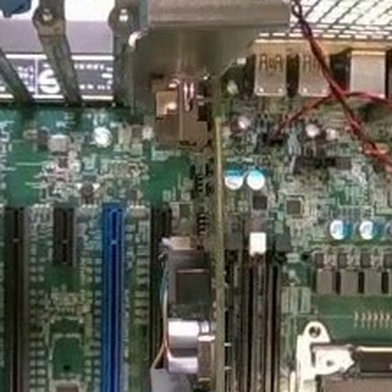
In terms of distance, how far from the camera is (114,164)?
0.30 m

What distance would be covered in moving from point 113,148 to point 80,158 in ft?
0.05

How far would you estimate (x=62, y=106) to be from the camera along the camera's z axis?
294mm

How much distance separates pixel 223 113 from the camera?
0.990 ft

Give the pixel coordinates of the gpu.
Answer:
(220, 264)

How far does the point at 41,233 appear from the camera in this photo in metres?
0.29

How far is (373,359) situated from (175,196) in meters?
0.11

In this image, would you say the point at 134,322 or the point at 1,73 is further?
the point at 134,322

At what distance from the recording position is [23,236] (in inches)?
11.09

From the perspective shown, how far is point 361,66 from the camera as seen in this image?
0.28 metres

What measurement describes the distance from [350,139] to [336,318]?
7.7 cm

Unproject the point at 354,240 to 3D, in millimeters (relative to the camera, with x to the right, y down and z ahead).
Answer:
(67, 19, 306)

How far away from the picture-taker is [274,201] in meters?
0.30

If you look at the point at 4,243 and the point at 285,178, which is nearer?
the point at 4,243

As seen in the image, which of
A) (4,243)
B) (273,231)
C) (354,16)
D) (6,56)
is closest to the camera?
(6,56)

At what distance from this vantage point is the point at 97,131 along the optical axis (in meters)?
0.29

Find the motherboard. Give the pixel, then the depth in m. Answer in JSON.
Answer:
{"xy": [66, 369], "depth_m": 0.288}

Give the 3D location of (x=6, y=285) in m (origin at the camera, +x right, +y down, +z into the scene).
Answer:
(-0.080, 0.038, 0.285)

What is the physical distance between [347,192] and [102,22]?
0.506 feet
